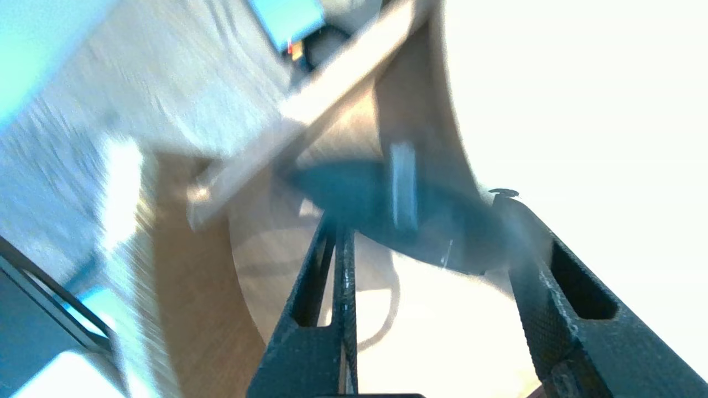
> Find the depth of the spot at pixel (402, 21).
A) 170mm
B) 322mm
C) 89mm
A
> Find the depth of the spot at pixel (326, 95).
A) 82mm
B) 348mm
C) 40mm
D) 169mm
D
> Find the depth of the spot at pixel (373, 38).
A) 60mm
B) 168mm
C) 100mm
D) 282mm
B
